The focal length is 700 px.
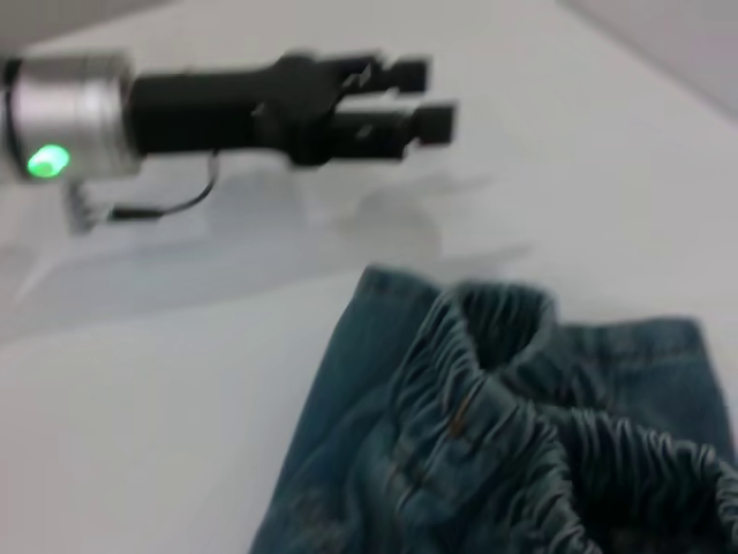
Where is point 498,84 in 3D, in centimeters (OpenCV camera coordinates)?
(8.9, -14.2, 51.5)

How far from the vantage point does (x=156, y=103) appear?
33.6 cm

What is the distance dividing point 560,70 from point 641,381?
0.29 m

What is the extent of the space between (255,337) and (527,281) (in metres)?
0.15

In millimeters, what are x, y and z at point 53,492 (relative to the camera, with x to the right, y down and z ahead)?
(-151, 100, 330)

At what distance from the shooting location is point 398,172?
1.511 ft

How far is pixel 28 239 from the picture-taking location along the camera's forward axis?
46.1 cm

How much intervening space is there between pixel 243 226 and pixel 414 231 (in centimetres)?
11.0

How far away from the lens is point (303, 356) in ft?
1.20

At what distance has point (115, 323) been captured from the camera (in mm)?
400

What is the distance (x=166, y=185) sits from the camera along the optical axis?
1.583 ft

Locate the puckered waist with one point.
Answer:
(507,404)

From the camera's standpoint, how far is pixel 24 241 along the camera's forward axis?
460 mm

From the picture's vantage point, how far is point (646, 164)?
436 millimetres

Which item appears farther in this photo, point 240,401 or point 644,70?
point 644,70

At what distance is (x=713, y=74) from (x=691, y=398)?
24.9 cm

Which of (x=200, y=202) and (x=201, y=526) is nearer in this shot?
(x=201, y=526)
